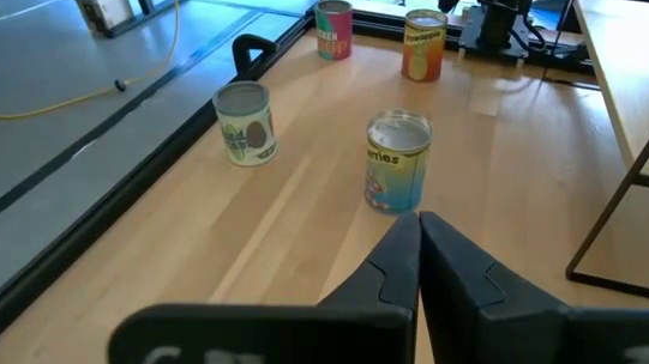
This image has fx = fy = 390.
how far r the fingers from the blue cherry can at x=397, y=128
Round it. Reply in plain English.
The Euclidean distance from the gripper fingertips to the blue cherry can at x=397, y=128 is 30 centimetres.
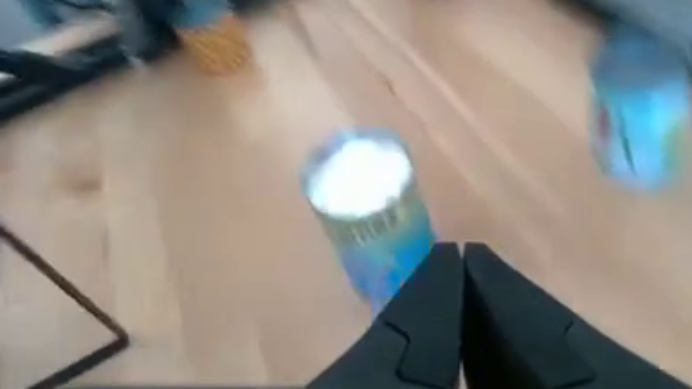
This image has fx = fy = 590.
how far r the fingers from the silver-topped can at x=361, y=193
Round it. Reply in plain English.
The Euclidean distance from the gripper fingertips to the silver-topped can at x=361, y=193 is 22 centimetres.
